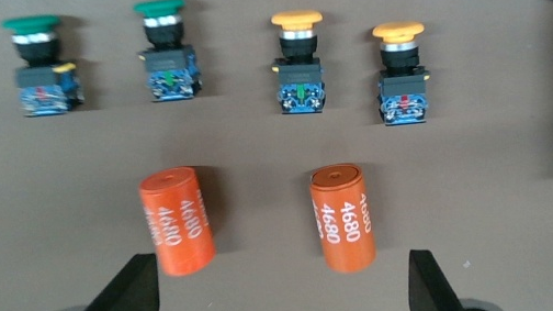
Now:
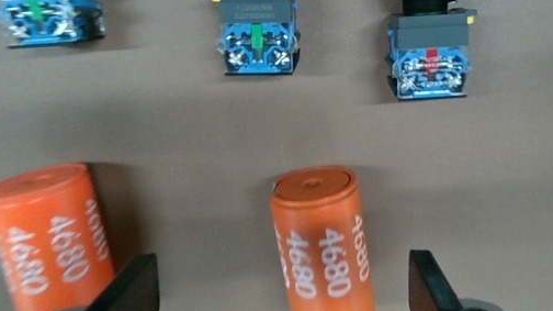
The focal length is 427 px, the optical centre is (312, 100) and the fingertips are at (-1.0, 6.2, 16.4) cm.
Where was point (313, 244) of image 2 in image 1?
[337, 211]
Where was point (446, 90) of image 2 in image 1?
[413, 119]
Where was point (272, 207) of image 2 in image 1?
[311, 190]
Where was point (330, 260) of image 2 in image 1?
[347, 220]
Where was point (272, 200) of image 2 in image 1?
[311, 186]
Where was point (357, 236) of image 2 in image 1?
[363, 206]
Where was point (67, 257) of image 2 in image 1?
[190, 224]
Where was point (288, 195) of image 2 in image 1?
[320, 183]
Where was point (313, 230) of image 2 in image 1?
[336, 203]
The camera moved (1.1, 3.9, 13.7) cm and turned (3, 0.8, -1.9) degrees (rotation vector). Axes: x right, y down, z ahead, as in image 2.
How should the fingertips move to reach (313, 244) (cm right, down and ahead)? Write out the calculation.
In image 1: (337, 211)
Lens distortion: small
With the camera's turn undone = (337, 211) rotated by (-3, -0.8, 1.9) degrees = (327, 236)
Parallax in x = 327 − 313 = 14 px
Pixels from centre = 327 − 312 = 15 px
Depth = (focal length × move right − pixels from centre × move ahead) ÷ parallax = (427 × 1.1 − 15 × 13.7) ÷ 14 = (469.7 − 205.5) ÷ 14 = 264.2 ÷ 14 = 18.9 cm
Right of the camera = (x − centre x) × depth ÷ focal length = (313 − 312) × 18.9 ÷ 427 = 0.0 cm
Down from the camera = (y − centre y) × depth ÷ focal length = (244 − 100) × 18.9 ÷ 427 = 6.4 cm
From the fingertips = (right, down, depth) − fingertips = (0.0, 6.4, 18.9) − (-1.0, 6.2, 16.4) = (1.0, 0.2, 2.5) cm
If I closed now, would that point be between the fingertips? no
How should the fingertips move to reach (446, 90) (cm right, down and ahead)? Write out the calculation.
In image 1: (413, 119)
Lens distortion: small
With the camera's turn undone = (413, 119) rotated by (-3, -0.8, 1.9) degrees = (406, 145)
Parallax in y = 145 − 90 = 55 px
Pixels from centre = 145 − 100 = 45 px
Depth = (focal length × move down − pixels from centre × move ahead) ÷ parallax = (427 × 3.9 − 45 × 13.7) ÷ 55 = (1665.3 − 616.5) ÷ 55 = 1048.8 ÷ 55 = 19.1 cm
Right of the camera = (x − centre x) × depth ÷ focal length = (446 − 312) × 19.1 ÷ 427 = 6.0 cm
Down from the camera = (y − centre y) × depth ÷ focal length = (90 − 100) × 19.1 ÷ 427 = -0.4 cm
From the fingertips = (right, down, depth) − fingertips = (6.0, -0.4, 19.1) − (-1.0, 6.2, 16.4) = (7.0, -6.6, 2.7) cm
If I closed now, would that point be between the fingertips? no
